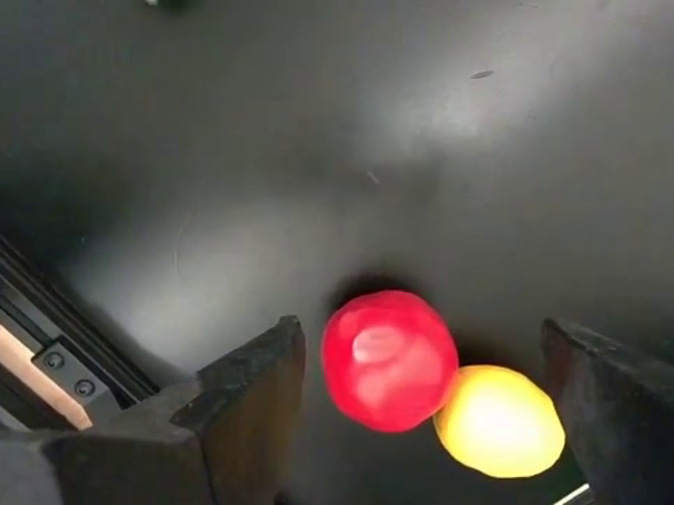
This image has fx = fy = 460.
(1) From the camera's view, to sweep the yellow fruit at (500, 432) away from the gripper, do you sweep to the left?
Solution: No
(2) With zero at the image's left edge, would a horizontal ruler reading at the yellow fruit at (500, 432) exceed one at the red toy tomato at (388, 345)?
Solution: Yes
(3) A curtain is lowered over the photo from its top edge. Which of the yellow fruit at (500, 432) or the red toy tomato at (388, 345) gets covered first?
Solution: The red toy tomato
